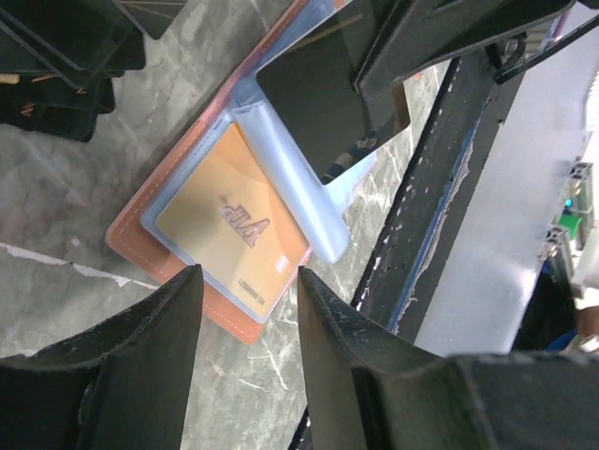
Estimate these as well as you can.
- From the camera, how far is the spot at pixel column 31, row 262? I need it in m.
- 0.127 metres
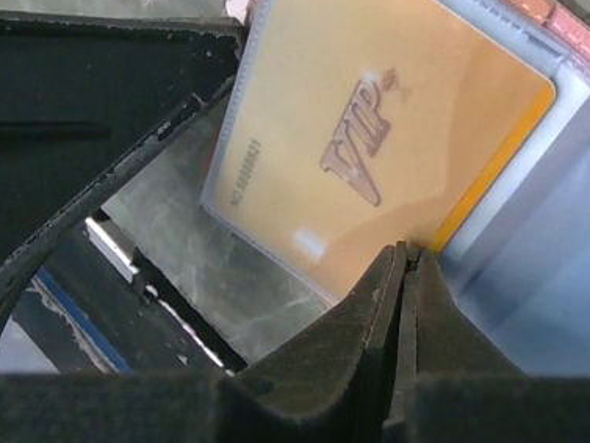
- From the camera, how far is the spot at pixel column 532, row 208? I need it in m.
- 0.121 metres
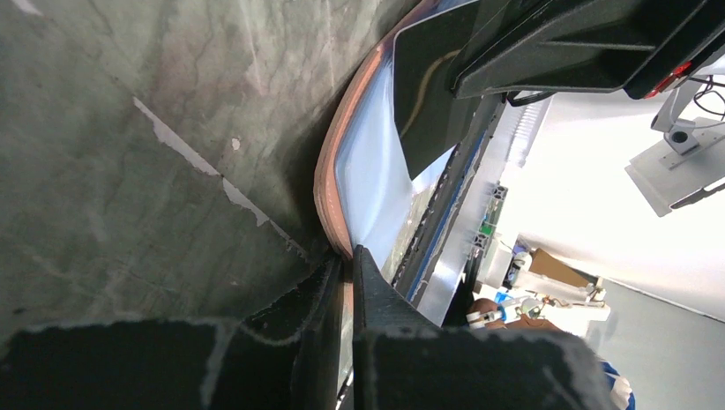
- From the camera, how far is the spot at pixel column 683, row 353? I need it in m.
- 2.156 metres
